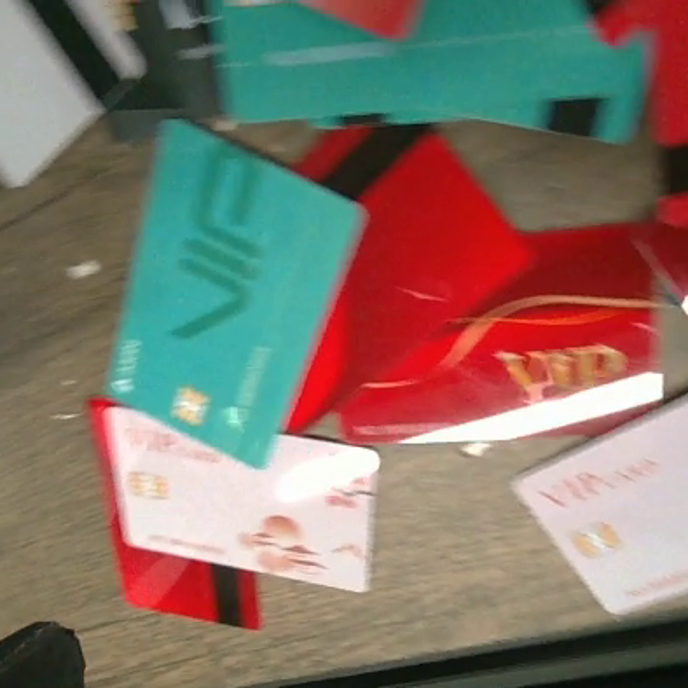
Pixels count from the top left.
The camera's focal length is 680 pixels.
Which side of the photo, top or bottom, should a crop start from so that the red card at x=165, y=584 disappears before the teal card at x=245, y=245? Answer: bottom
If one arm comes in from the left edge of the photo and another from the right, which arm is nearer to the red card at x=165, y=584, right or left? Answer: left
